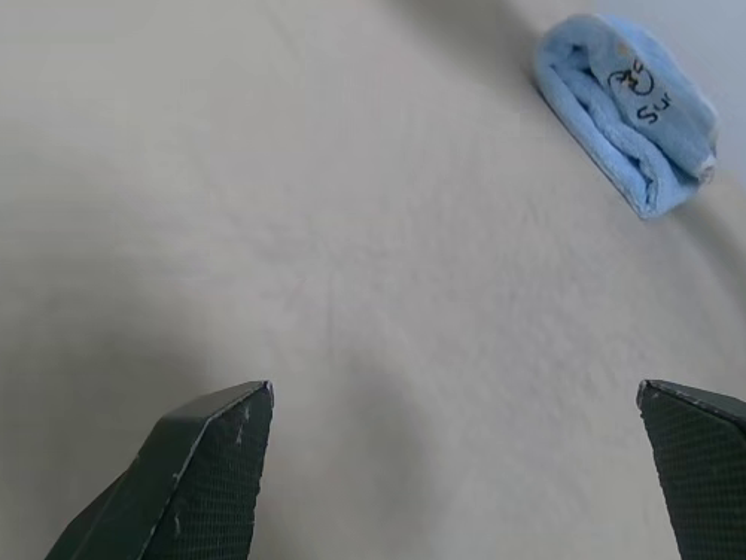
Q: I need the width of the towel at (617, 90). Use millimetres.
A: 83 mm
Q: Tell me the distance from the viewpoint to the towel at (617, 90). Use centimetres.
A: 37.7 cm
